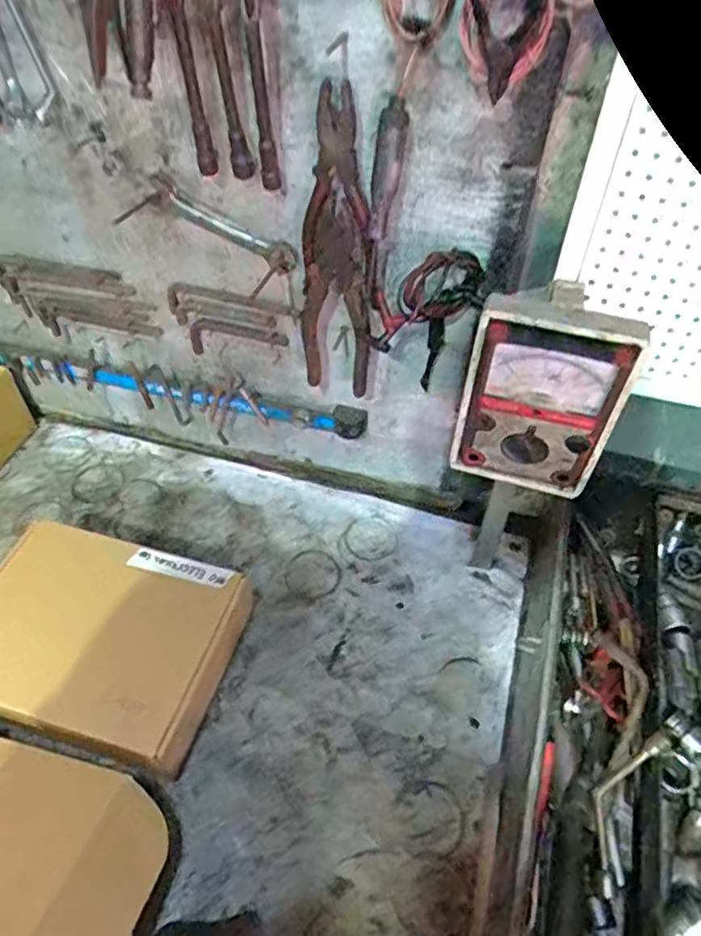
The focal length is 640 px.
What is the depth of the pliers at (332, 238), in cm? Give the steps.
Edges: (322, 81), (322, 384)
Physical size parallel to the image plane ≈ 28.3 cm
Size in pixels = 384 − 81 = 303 px
Depth = focal length × physical size / size in pixels = 640 × 28.3 / 303 = 59.8 cm
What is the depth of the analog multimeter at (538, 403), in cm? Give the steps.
Edges: (580, 284), (528, 489)
Physical size parallel to the image plane ≈ 17.5 cm
Size in pixels = √((580 − 528)² + (489 − 284)²) = 211 px
Depth = focal length × physical size / size in pixels = 640 × 17.5 / 211 = 53.1 cm
